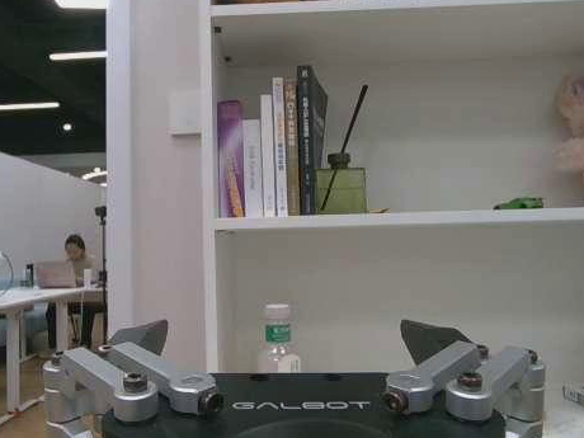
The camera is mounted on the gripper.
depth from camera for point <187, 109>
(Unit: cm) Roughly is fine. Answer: 104 cm
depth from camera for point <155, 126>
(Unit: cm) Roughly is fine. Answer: 105 cm
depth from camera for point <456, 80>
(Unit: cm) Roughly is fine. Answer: 104 cm
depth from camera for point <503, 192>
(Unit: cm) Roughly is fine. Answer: 103 cm
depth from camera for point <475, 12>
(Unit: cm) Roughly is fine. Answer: 82 cm
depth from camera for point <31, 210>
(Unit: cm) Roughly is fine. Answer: 540 cm
